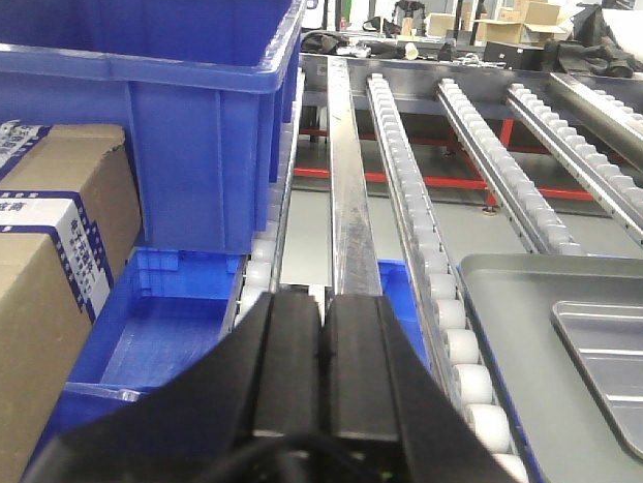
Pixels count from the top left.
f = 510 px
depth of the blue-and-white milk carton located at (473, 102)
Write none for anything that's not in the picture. none
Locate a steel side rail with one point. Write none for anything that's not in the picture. (355, 201)
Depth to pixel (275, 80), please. About 35.6 centimetres.
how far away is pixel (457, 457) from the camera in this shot About 6.7 centimetres.
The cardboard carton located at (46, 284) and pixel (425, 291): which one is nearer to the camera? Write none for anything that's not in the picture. The cardboard carton located at (46, 284).
